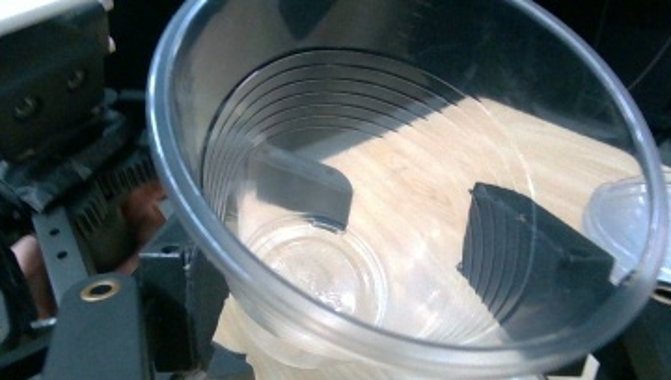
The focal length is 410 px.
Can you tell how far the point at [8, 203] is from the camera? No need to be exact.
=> ~13cm
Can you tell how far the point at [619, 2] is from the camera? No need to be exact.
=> ~114cm
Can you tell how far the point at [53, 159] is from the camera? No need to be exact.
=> ~14cm
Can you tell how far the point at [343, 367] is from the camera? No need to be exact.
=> ~29cm
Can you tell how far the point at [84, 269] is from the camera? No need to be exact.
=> ~11cm
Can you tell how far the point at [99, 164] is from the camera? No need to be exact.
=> ~15cm
